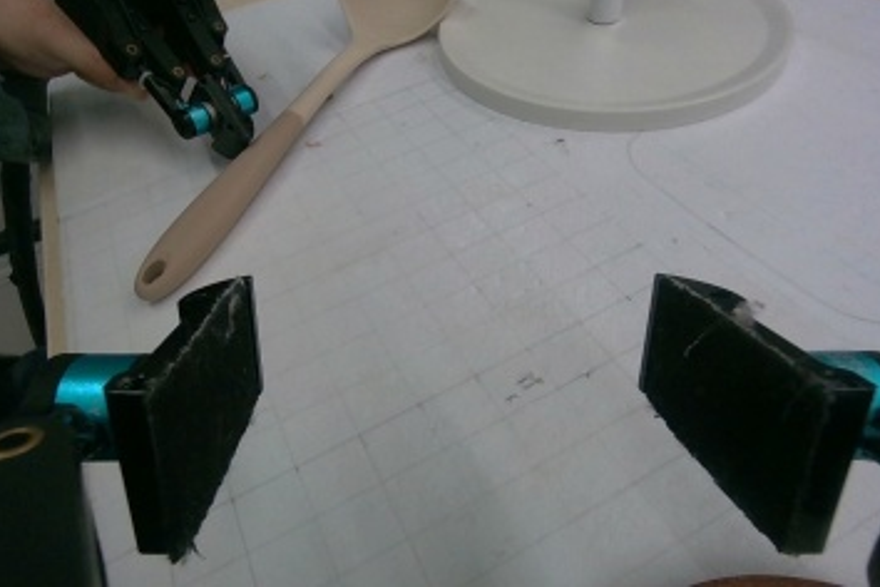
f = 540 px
| the utensil handle at column 207, row 220 physical width | 23 mm |
| depth of the utensil handle at column 207, row 220 | 261 mm |
